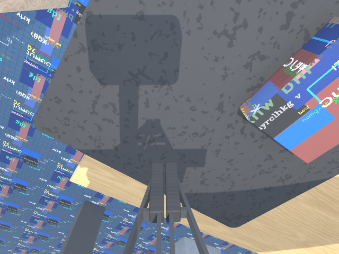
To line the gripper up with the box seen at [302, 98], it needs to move 4.9 inches right.
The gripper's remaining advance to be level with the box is 2.9 inches.
